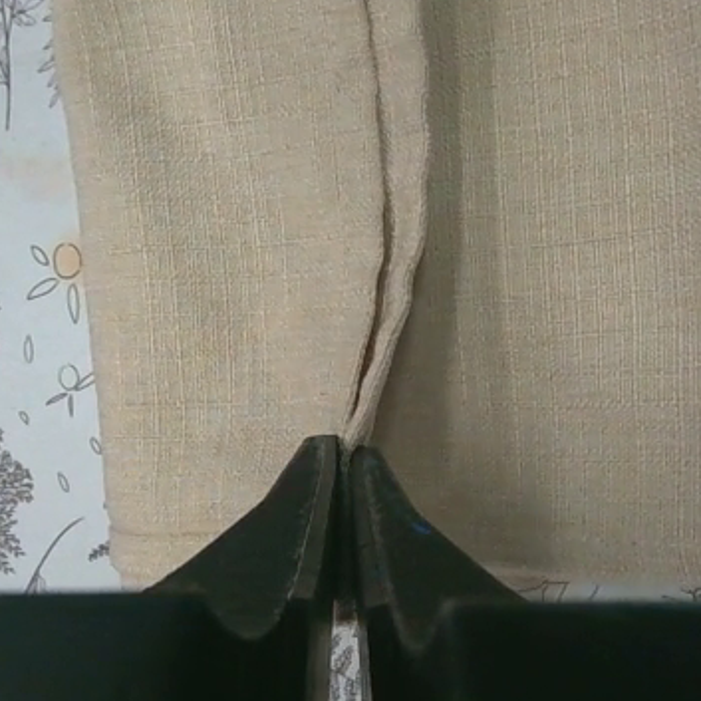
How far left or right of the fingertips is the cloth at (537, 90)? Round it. 4 centimeters to the right
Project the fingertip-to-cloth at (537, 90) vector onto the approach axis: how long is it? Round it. around 7 centimeters
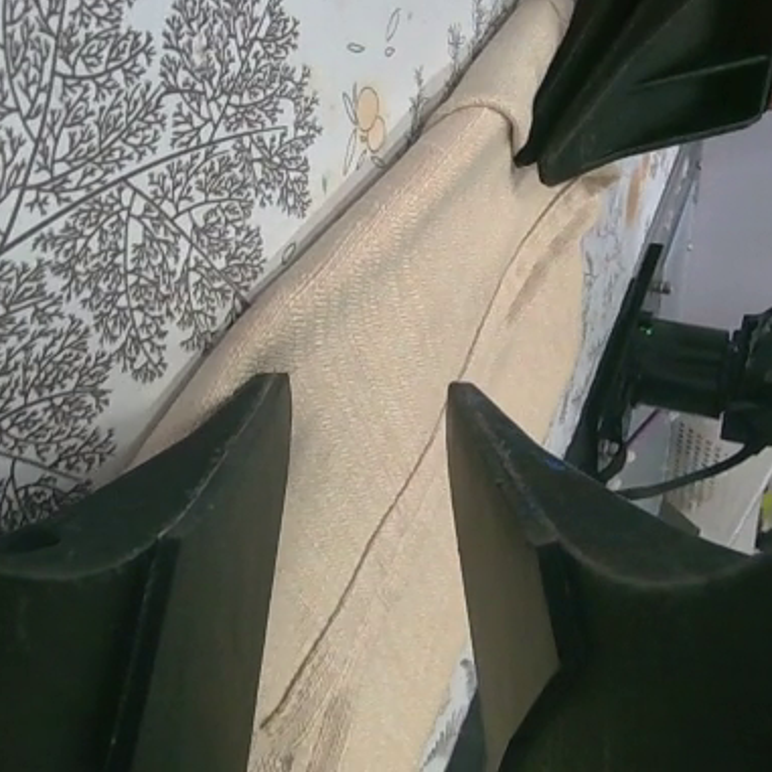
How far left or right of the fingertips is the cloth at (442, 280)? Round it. 2 centimeters to the right
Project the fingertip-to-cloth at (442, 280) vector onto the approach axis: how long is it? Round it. around 6 centimeters
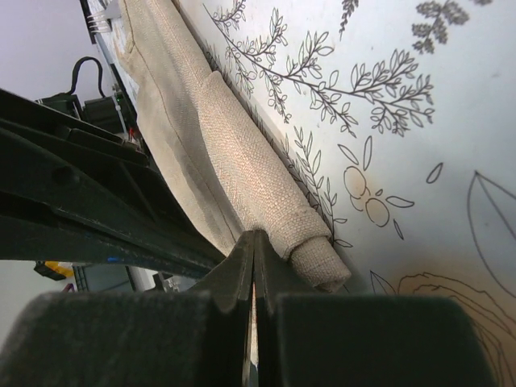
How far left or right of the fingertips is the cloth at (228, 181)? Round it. 1 centimeter to the left
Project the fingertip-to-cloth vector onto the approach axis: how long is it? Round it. around 1 centimeter
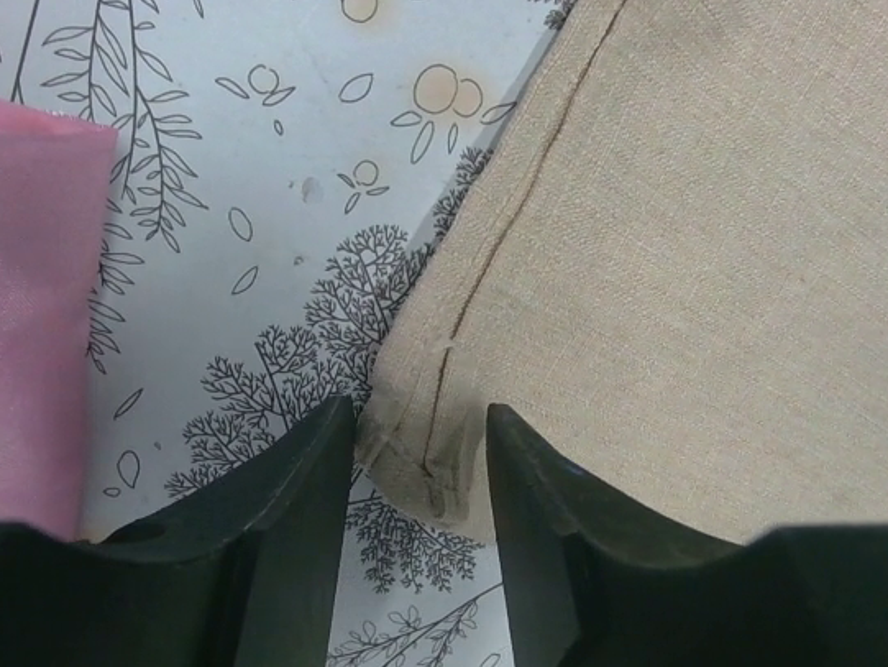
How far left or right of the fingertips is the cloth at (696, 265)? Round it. 7 centimeters to the right
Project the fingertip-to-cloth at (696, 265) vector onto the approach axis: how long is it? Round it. around 4 centimeters
